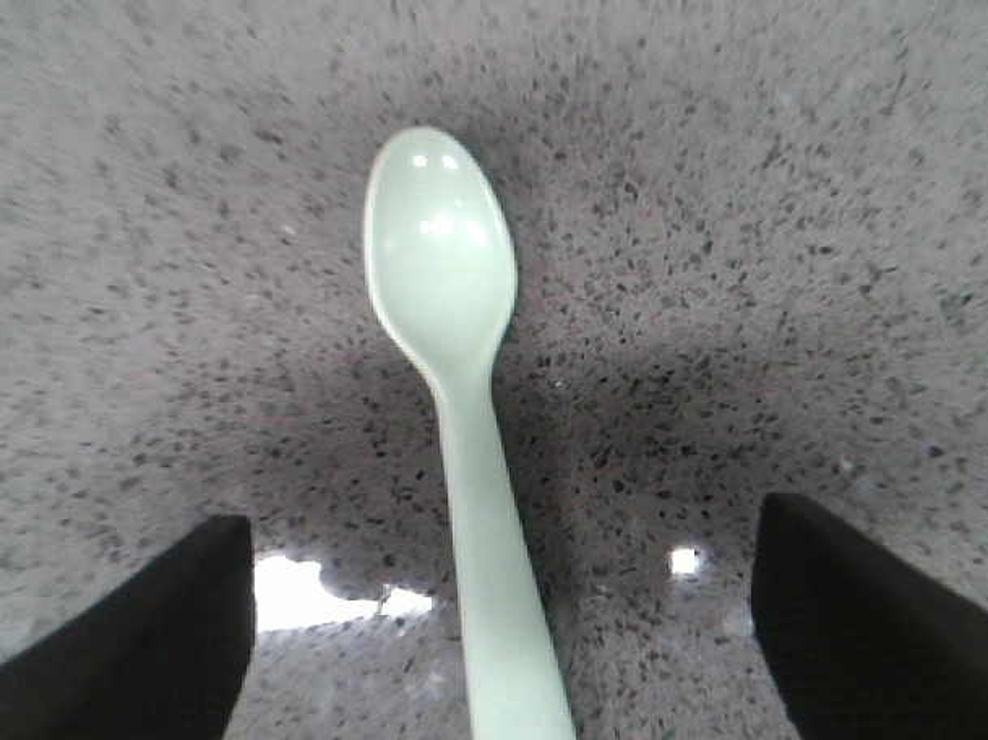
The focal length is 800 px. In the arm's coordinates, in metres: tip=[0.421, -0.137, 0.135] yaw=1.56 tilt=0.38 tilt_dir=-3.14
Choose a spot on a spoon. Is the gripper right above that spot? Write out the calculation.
Spoon: pixel (438, 244)
Where the gripper would land: (498, 497)
Gap right in the picture ≈ -0.014 m
Gap up in the picture ≈ 0.053 m
Picture right, in the arm's axes = (cos(yaw), sin(yaw)) = (cos(1.56), sin(1.56)) = (0.011, 1.000)
Picture up, in the arm's axes = (-sin(yaw), cos(yaw)) = (-1.000, 0.011)
Move = gap right × picture right + gap up × picture up = -0.014 × (0.011, 1.000) + 0.053 × (-1.000, 0.011) = (-0.053, -0.013) m
Goal = tip + move = (0.421, -0.137) + (-0.053, -0.013) = (0.368, -0.150) m
Length of the move = √((-0.053)² + (-0.013)²) = 0.055 m
Lined up (within 0.02 m)? 0.055 ≥ 0.02, so no
